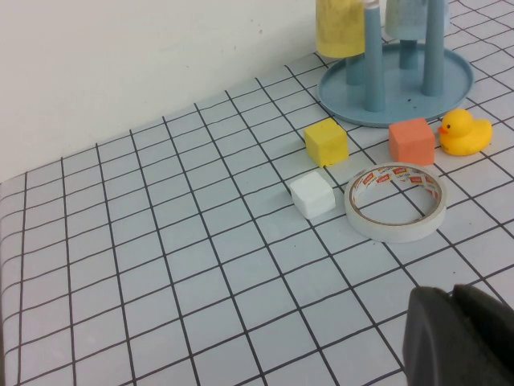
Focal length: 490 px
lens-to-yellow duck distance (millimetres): 497
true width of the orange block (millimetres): 44
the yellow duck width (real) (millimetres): 49
